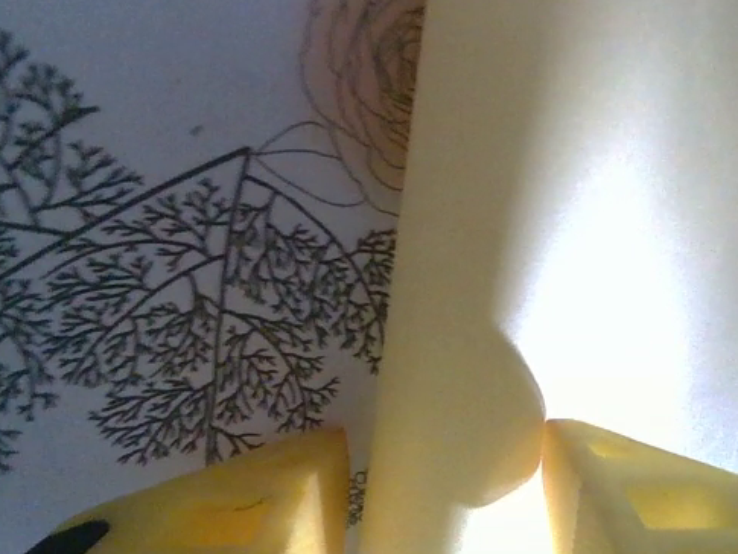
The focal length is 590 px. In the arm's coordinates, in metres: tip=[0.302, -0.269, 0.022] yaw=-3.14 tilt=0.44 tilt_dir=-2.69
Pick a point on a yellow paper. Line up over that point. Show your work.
Yellow paper: at (659, 47)
Going straight down, the gripper lands at: (437, 438)
Offset right in the picture ≈ 0.038 m
Offset up in the picture ≈ 0.062 m
Picture right, in the arm's axes = (cos(yaw), sin(yaw)) = (cos(-3.14), sin(-3.14)) = (-1.000, -0.002)
Picture up, in the arm's axes = (-sin(yaw), cos(yaw)) = (0.002, -1.000)
Move = offset right * picture right + offset up * picture up = 0.038 * (-1.000, -0.002) + 0.062 * (0.002, -1.000) = (-0.038, -0.062) m
Goal = tip + move = (0.302, -0.269) + (-0.038, -0.062) = (0.264, -0.331) m
Length of the move = sqrt((-0.038)^2 + (-0.062)^2) = 0.073 m
Lined up already (within 0.02 m)? 0.073 >= 0.02, so no
